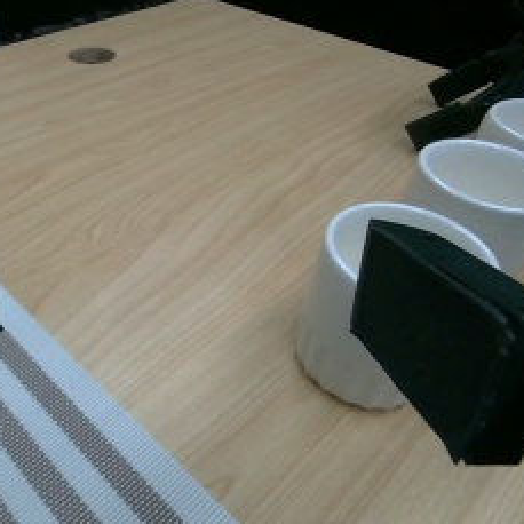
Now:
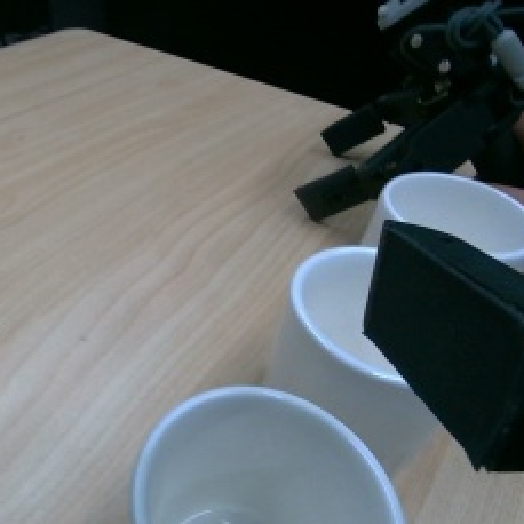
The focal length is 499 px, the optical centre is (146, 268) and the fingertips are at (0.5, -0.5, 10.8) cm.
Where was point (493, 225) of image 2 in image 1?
out of view
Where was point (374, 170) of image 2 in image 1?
[480, 104]
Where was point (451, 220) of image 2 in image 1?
out of view
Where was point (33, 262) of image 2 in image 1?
[190, 166]
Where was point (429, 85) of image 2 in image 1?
out of view
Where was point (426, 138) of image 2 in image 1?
out of view
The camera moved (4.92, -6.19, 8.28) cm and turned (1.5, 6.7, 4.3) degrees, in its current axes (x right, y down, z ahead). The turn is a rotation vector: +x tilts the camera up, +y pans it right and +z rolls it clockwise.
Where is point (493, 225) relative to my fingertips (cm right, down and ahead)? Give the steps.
Same point in image 1: out of view, so can't triangulate
Depth ≈ 21.9 cm
Right of the camera ≈ 15.4 cm
Down from the camera ≈ -1.9 cm
Offset = (right, down, depth) - fingertips = (15.4, -1.9, 21.9) - (0.5, -0.5, 10.8) = (14.9, -1.4, 11.1) cm
Between the fingers? no
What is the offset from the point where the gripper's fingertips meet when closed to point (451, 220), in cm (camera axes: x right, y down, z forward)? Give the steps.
Same point in image 1: out of view, so can't triangulate
Depth ≈ 23.1 cm
Right of the camera ≈ 14.3 cm
Down from the camera ≈ -2.2 cm
Offset = (right, down, depth) - fingertips = (14.3, -2.2, 23.1) - (0.5, -0.5, 10.8) = (13.8, -1.7, 12.3) cm
Between the fingers? no
